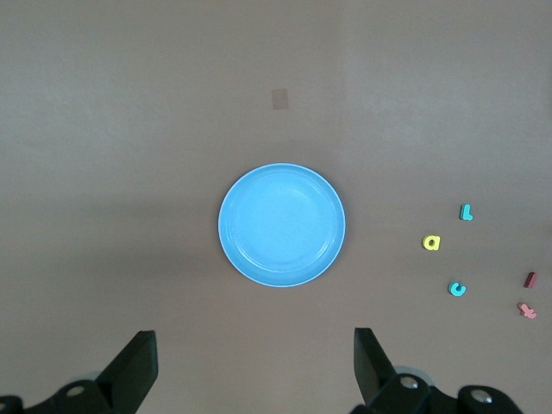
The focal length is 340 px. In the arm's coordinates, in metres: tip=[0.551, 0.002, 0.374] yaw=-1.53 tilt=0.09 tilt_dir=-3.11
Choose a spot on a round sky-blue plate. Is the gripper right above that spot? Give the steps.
Round sky-blue plate: at (282, 223)
Where the gripper would land: (272, 207)
Gap right in the picture ≈ 0.016 m
Gap up in the picture ≈ -0.028 m
Picture right, in the arm's axes = (cos(yaw), sin(yaw)) = (cos(-1.53), sin(-1.53)) = (0.041, -0.999)
Picture up, in the arm's axes = (-sin(yaw), cos(yaw)) = (0.999, 0.041)
Move = gap right × picture right + gap up × picture up = 0.016 × (0.041, -0.999) + (-0.028) × (0.999, 0.041) = (-0.027, -0.017) m
Goal = tip + move = (0.551, 0.002) + (-0.027, -0.017) = (0.524, -0.015) m
Distance to move = √((-0.027)² + (-0.017)²) = 0.032 m
Lined up (within 0.02 m)? 0.032 ≥ 0.02, so no
